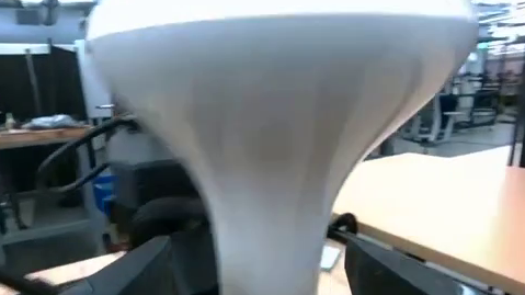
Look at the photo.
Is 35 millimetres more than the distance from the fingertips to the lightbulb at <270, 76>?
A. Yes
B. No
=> B.
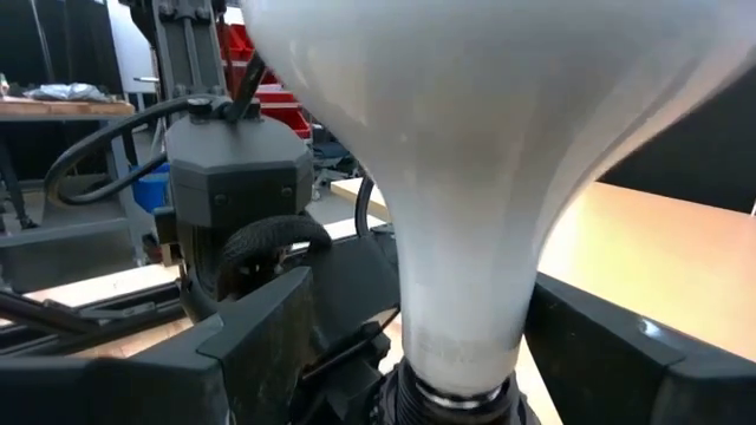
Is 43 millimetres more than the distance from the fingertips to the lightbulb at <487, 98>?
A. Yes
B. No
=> B.
